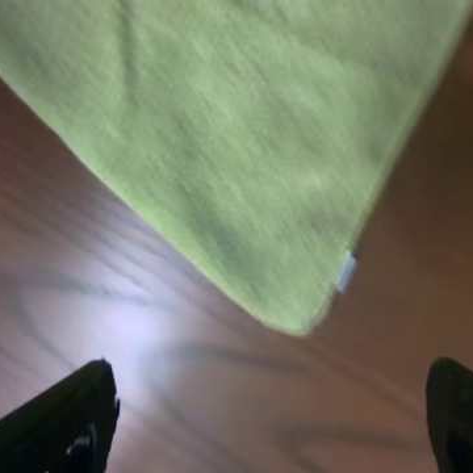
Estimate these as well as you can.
Figure out if the end effector must move up or down in its own image frame to point at the cloth at (235,105). Answer in a sentence. -> In the wrist camera image, pointing straight at the cloth at (235,105) requires the gripper to move up.
depth from camera for the cloth at (235,105)
Answer in a sentence. -> The cloth at (235,105) is at a depth of 8.6 in.
I need the approach-axis distance from the fingertips to the small white tag at (346,273). Answer in a sentence. -> Measured along the approach axis, the fingertips are short of the small white tag at (346,273) by 5.2 in.
Which way is the small white tag at (346,273) from the fingertips, left or right, and how far? Answer in a sentence. -> The horizontal offset in the image from the tool tip to the small white tag at (346,273) is 1.7 in right.
Is the cloth at (235,105) located at the right of the gripper, in this picture? -> No.
